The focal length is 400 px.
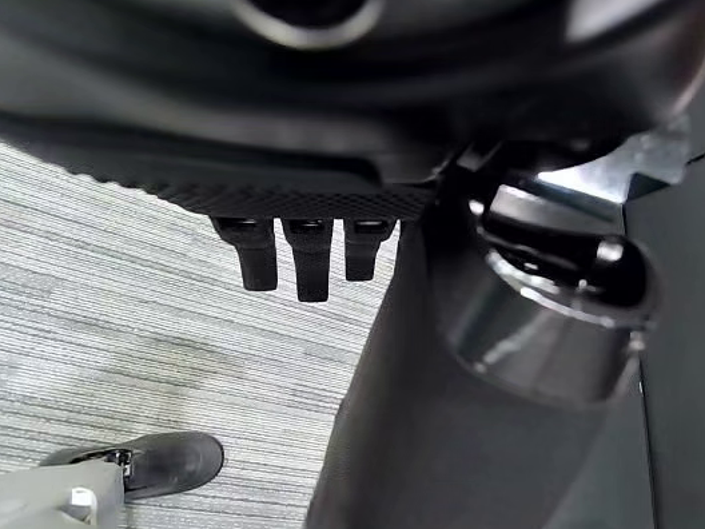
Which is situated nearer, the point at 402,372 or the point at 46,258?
the point at 402,372

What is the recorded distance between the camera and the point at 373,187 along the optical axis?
69 millimetres

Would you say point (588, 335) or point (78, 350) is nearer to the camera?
point (588, 335)

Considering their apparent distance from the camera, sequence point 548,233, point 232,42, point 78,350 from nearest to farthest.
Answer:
point 232,42, point 548,233, point 78,350

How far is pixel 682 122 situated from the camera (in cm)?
6.7

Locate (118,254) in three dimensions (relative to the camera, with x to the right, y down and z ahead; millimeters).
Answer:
(-312, -13, 560)

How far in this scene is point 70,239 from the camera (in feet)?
1.785

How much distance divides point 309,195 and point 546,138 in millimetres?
40

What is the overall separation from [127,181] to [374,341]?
0.056 metres

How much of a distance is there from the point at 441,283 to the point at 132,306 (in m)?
0.575

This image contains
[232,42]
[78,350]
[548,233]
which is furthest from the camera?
[78,350]

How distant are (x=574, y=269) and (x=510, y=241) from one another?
0.011 meters

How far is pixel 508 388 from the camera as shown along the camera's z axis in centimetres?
6.5

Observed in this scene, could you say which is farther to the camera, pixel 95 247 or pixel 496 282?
pixel 95 247

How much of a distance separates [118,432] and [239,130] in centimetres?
58.4

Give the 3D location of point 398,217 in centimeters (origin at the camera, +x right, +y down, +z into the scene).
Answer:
(0.9, -0.9, 8.1)

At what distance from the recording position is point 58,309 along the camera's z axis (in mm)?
523

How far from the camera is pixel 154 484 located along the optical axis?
1.597 feet

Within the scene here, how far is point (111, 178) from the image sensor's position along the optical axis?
6.5 cm

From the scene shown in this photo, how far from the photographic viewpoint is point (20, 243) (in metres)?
0.524

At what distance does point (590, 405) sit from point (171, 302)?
1.911 feet

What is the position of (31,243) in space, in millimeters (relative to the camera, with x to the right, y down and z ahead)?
(-400, -26, 528)

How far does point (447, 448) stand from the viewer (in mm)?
76
